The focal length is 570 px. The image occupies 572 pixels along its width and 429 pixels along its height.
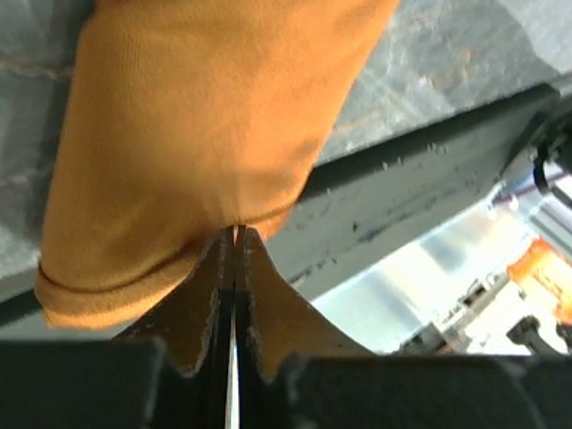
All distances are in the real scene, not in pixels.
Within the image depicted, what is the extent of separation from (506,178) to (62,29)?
434 mm

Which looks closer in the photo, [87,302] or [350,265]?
[87,302]

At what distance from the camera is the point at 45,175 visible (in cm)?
12.6

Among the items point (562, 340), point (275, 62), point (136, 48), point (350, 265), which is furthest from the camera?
point (562, 340)

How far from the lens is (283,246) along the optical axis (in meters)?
0.258

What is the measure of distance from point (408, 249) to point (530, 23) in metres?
0.207

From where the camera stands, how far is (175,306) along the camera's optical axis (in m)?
0.091

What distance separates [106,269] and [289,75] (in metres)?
0.063

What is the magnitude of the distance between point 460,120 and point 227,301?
255 millimetres

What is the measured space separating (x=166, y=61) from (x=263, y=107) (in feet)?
0.111

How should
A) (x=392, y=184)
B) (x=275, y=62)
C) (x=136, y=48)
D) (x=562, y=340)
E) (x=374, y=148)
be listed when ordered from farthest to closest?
(x=562, y=340), (x=392, y=184), (x=374, y=148), (x=275, y=62), (x=136, y=48)

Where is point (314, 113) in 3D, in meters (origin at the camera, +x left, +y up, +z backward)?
(-0.007, 0.027, -0.152)

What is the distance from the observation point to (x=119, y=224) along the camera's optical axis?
12.8cm

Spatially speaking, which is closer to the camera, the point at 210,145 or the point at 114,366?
the point at 114,366

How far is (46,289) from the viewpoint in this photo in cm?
13.5

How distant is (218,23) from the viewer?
10.4 cm

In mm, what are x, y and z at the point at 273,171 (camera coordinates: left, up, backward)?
(4, 12, -159)

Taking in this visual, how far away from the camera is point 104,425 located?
3.2 centimetres

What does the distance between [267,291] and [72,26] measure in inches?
2.40

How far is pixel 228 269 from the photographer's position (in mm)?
111

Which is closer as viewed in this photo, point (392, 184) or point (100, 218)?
point (100, 218)

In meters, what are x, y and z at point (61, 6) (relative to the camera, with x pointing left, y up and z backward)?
(0.041, 0.037, -0.096)

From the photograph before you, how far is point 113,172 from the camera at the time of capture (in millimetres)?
118
